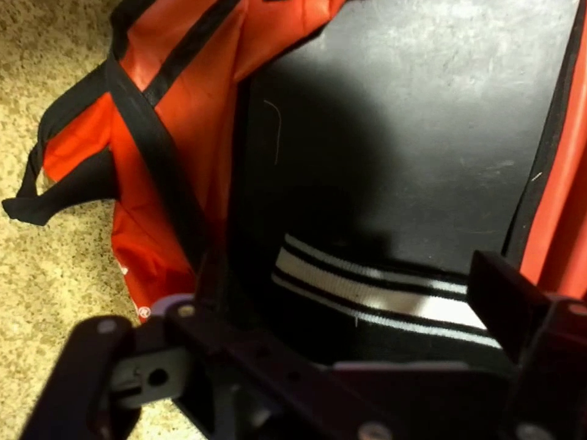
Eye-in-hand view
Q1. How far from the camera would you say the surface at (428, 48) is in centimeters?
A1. 30.9 centimeters

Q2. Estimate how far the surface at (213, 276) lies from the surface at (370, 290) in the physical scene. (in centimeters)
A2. 23.1 centimeters

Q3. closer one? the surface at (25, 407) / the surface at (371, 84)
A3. the surface at (371, 84)

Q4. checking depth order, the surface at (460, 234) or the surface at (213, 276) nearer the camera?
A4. the surface at (213, 276)

